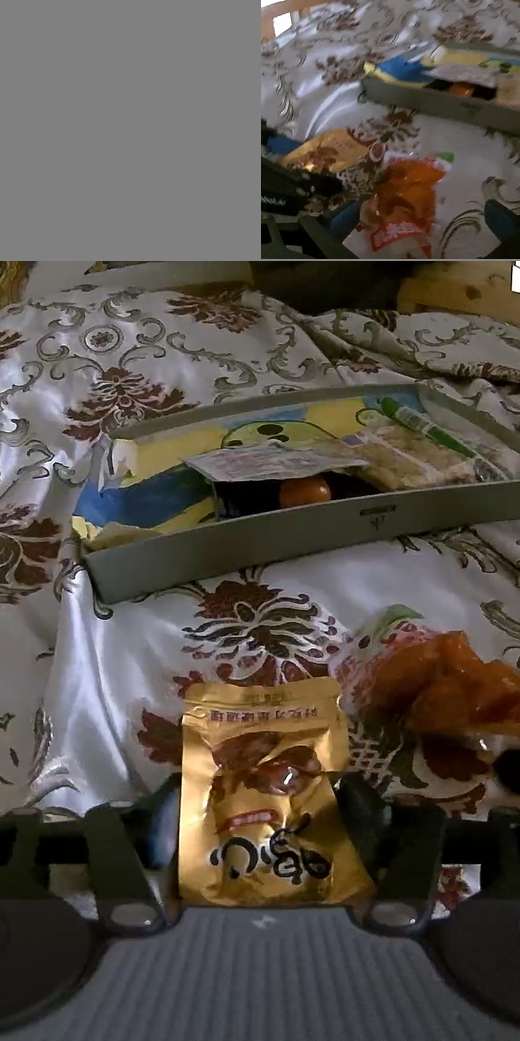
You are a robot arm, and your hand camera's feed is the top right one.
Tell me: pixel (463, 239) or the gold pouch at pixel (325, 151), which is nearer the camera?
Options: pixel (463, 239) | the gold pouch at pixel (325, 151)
pixel (463, 239)
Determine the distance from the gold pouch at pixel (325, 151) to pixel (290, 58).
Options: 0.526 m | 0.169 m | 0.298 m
0.298 m
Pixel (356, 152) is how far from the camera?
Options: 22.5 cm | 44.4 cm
22.5 cm
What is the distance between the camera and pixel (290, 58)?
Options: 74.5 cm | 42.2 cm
42.2 cm
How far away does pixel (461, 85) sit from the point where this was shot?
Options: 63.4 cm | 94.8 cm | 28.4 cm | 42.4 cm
28.4 cm
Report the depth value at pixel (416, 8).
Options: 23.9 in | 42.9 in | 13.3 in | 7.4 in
23.9 in
